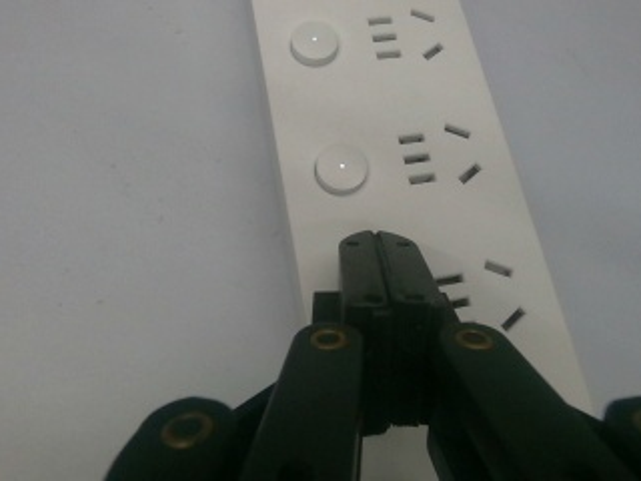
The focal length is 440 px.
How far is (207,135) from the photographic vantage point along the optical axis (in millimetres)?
161

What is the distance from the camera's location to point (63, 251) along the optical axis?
144 mm

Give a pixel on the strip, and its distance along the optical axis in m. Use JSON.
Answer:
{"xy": [423, 151], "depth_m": 0.132}

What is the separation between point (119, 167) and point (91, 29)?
6.3 cm

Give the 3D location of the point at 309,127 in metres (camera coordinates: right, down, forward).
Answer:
(-0.003, -0.034, 0.132)

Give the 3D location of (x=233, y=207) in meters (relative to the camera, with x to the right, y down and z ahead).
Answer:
(-0.030, -0.012, 0.153)

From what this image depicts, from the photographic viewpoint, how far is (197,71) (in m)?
0.169

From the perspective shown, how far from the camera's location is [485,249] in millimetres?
123

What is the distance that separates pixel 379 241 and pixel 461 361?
37mm

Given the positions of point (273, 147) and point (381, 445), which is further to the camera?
point (273, 147)

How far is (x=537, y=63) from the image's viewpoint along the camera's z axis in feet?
0.604

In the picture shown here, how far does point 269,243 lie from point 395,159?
5.1 centimetres

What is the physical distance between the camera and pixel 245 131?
16.3 centimetres

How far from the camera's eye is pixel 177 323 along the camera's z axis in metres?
0.140

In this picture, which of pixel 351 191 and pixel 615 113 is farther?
pixel 615 113

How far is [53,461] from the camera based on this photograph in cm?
12.6

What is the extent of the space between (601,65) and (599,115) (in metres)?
0.026

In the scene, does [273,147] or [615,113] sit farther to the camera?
[615,113]
